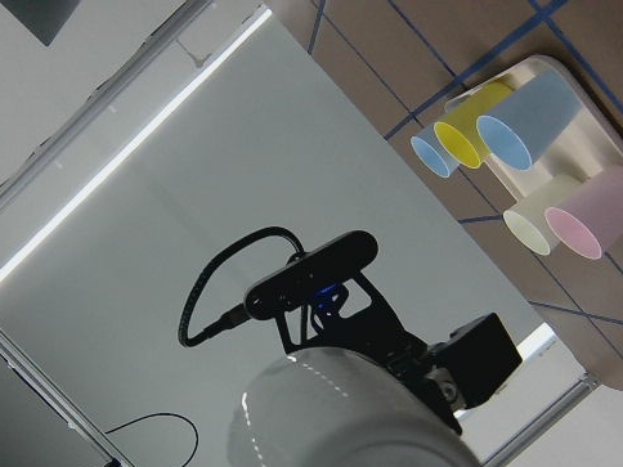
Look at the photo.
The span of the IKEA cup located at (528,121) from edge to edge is 6 centimeters.
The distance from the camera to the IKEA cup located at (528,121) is 60 centimeters.
